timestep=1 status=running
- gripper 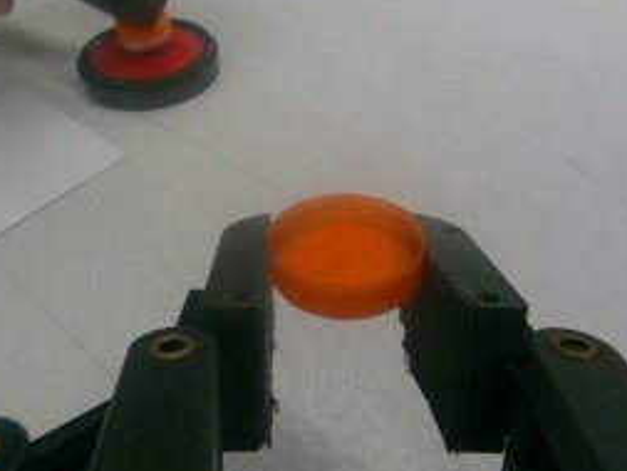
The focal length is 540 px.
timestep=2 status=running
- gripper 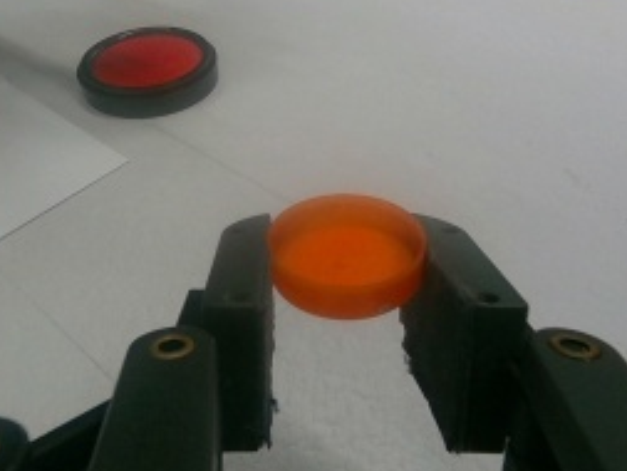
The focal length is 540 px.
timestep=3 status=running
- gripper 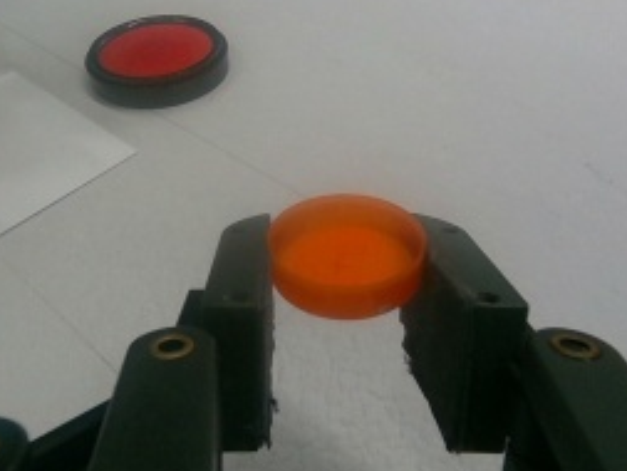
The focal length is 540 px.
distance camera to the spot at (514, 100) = 25 centimetres.
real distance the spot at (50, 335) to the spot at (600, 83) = 26 centimetres.
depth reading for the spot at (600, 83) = 26 centimetres.
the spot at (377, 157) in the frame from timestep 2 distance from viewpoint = 23 centimetres.
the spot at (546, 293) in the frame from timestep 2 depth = 18 centimetres.
